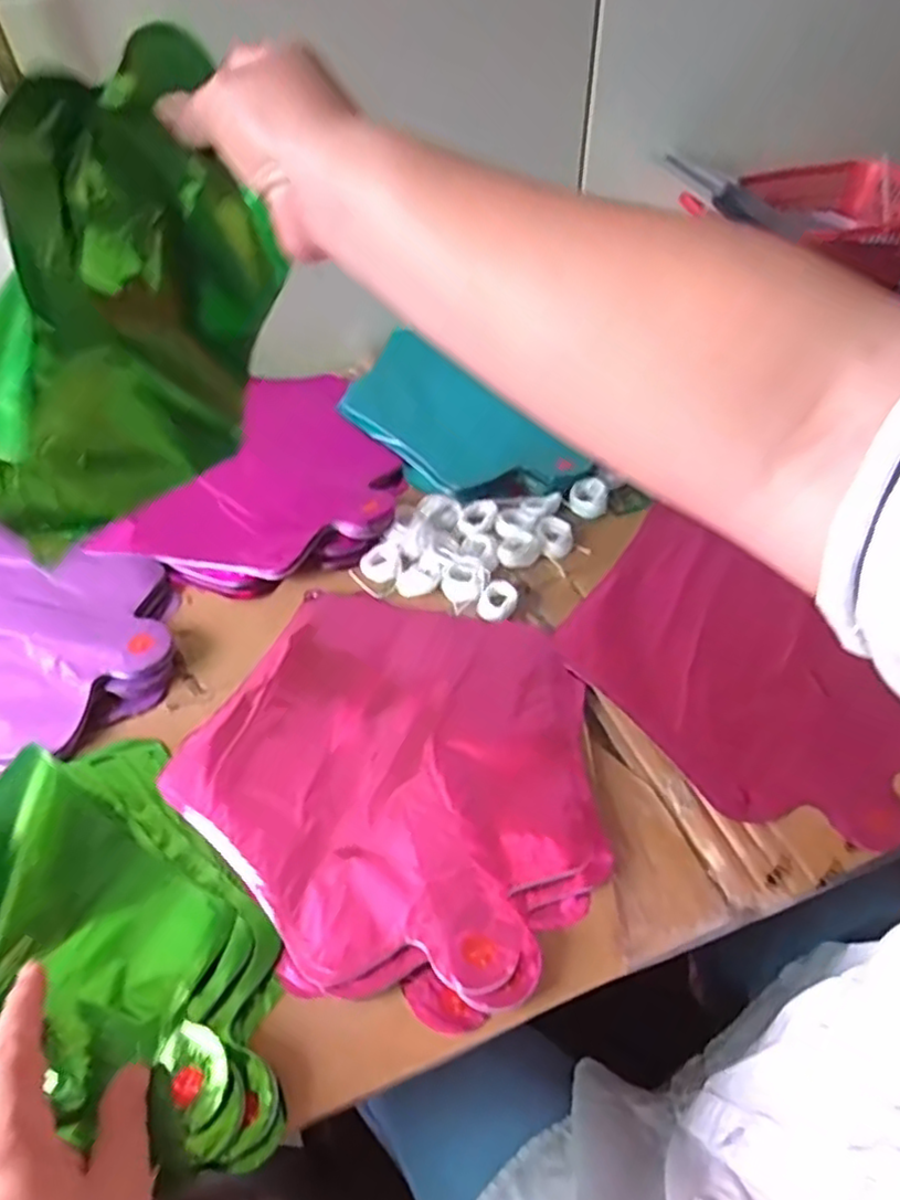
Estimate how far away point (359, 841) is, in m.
0.407
